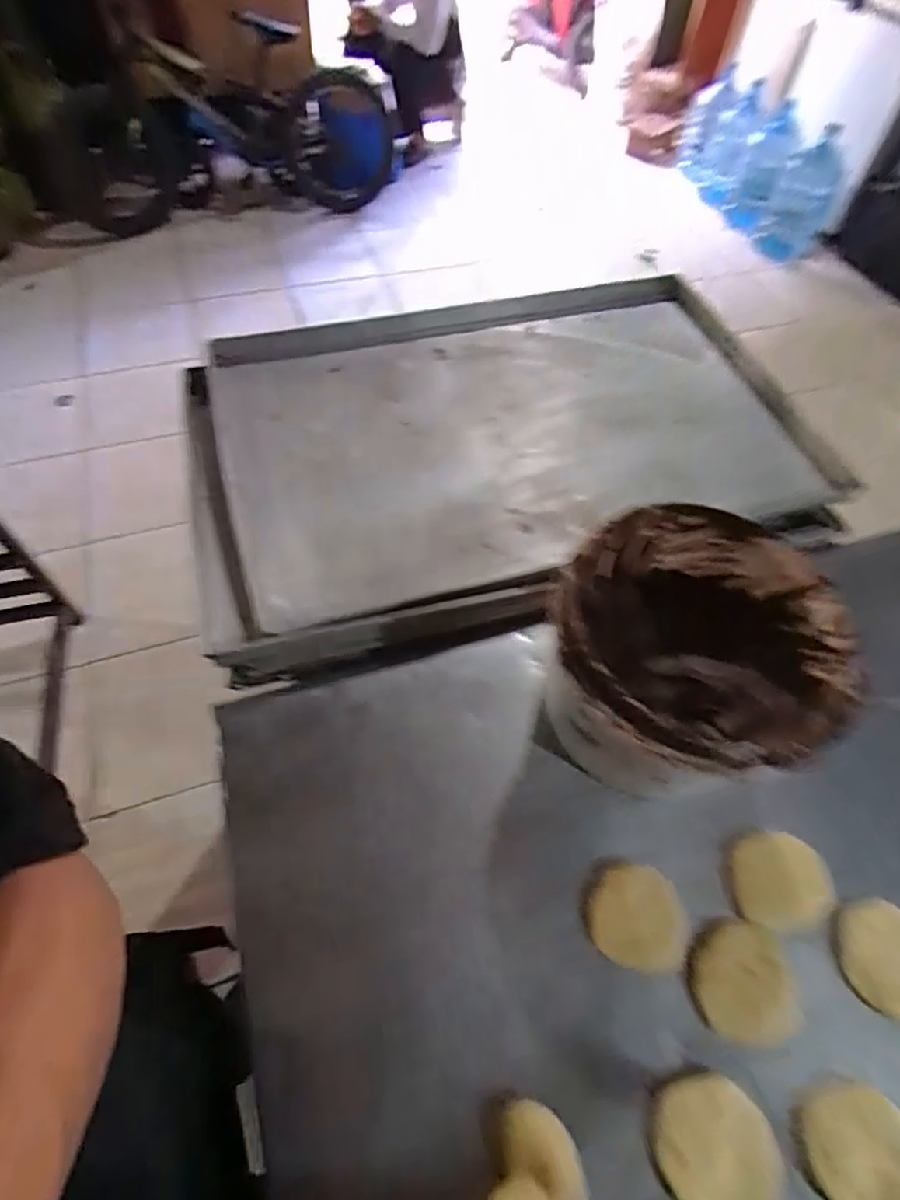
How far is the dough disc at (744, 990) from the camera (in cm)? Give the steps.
Edge pixels: (742, 919), (742, 1046)
Physical span ≈ 9.7 cm
Span in the image = 1046 − 919 = 127 px
Focal length ≈ 600 px
Depth = focal length × physical span ÷ span in the image = 600 × 9.7 ÷ 127 = 45.8 cm
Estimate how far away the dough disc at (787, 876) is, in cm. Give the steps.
Edge pixels: (728, 881), (833, 881)
Physical span ≈ 8.7 cm
Span in the image = 833 − 728 = 105 px
Depth = focal length × physical span ÷ span in the image = 600 × 8.7 ÷ 105 = 49.7 cm
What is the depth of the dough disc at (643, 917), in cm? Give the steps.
Edge pixels: (639, 864), (640, 973)
Physical span ≈ 8.7 cm
Span in the image = √((640 − 639)² + (973 − 864)²) = 109 px
Depth = focal length × physical span ÷ span in the image = 600 × 8.7 ÷ 109 = 47.9 cm
